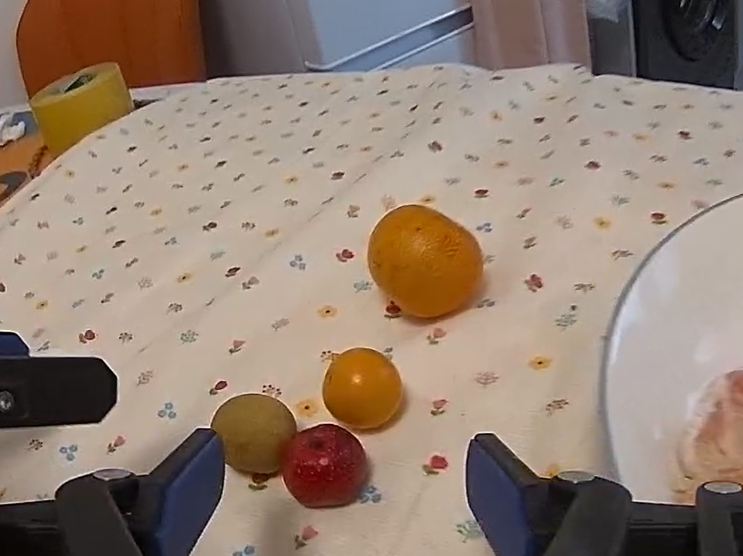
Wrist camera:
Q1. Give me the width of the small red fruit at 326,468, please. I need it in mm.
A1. 25 mm

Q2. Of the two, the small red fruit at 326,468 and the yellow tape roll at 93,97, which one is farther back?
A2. The yellow tape roll

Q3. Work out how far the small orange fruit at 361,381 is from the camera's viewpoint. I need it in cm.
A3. 21.3 cm

